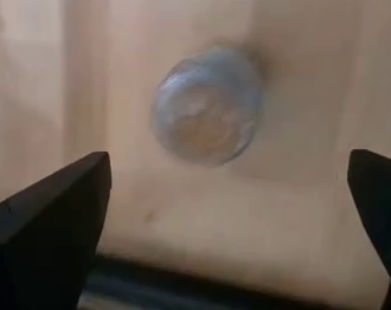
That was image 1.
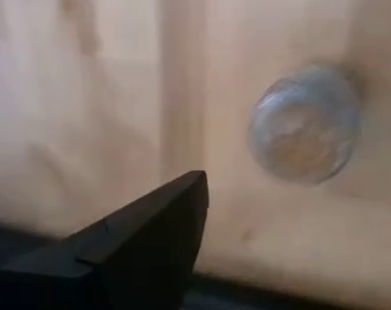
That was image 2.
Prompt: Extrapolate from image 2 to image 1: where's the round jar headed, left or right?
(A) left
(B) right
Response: (A)

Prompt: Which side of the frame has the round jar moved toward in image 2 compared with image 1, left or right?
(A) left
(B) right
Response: (B)

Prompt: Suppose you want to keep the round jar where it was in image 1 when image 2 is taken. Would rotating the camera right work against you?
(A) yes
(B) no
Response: (B)

